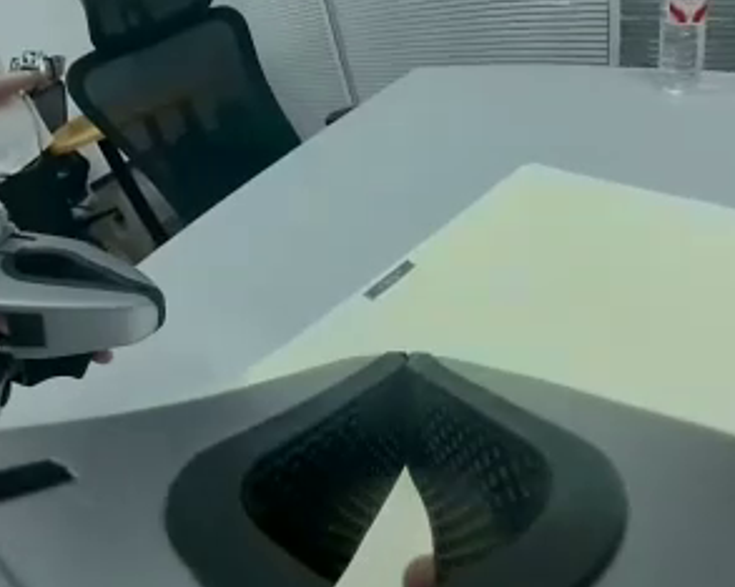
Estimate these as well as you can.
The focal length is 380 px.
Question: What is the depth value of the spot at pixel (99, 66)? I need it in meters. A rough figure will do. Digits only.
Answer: 0.63

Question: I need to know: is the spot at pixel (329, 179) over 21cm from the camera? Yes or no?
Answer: yes

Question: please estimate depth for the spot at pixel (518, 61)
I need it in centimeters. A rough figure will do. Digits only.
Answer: 97

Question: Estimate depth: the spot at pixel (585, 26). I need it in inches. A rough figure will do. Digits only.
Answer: 30

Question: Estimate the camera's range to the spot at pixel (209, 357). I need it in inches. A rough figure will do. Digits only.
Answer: 12

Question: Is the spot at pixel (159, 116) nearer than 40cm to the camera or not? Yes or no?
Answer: no

